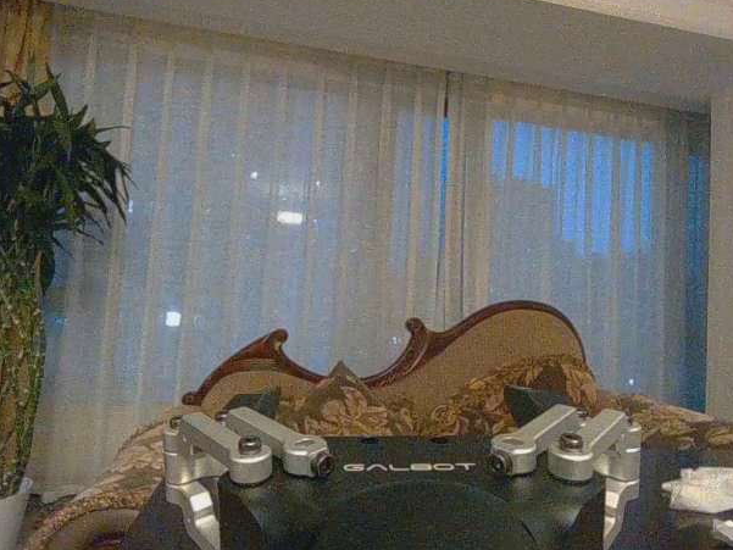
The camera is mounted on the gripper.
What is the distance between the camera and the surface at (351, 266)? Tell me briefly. 2.66 m from the camera.
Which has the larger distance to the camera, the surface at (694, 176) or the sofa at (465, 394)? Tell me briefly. I'd go with the surface at (694, 176).
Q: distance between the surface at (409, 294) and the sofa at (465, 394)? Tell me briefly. 0.95 m
